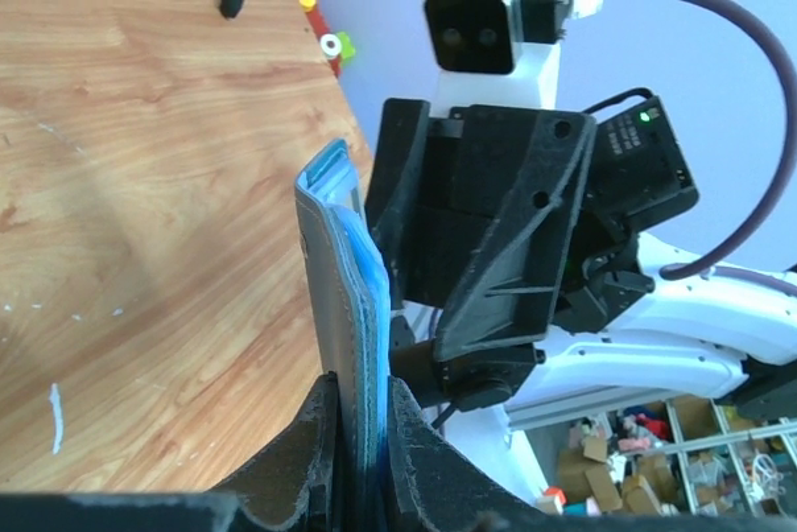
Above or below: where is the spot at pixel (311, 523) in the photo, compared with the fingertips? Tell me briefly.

The spot at pixel (311, 523) appears below the fingertips in the photo.

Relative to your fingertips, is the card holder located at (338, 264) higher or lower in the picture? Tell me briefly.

The card holder located at (338, 264) is higher in the picture.

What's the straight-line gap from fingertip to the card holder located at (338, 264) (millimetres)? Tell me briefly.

Something like 44 mm.

